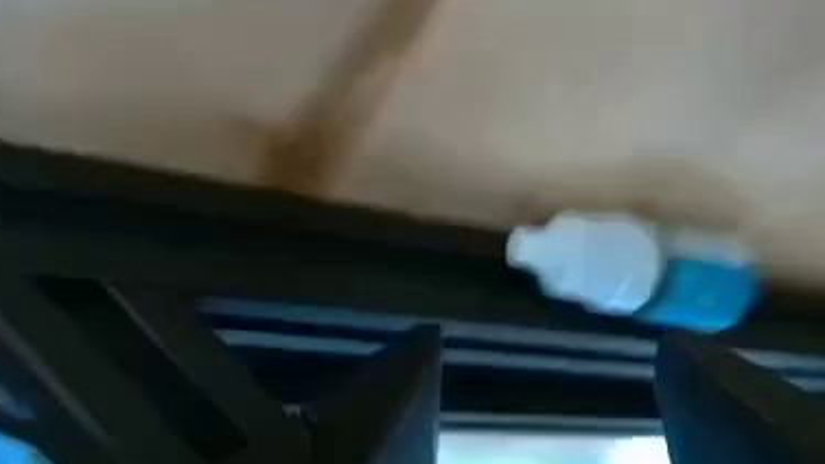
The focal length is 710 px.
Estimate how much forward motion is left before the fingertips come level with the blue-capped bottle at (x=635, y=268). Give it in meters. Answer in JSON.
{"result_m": 0.032}
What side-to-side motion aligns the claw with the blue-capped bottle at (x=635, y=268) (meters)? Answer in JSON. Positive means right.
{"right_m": 0.017}
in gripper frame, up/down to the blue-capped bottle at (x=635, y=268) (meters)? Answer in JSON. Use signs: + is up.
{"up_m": 0.003}
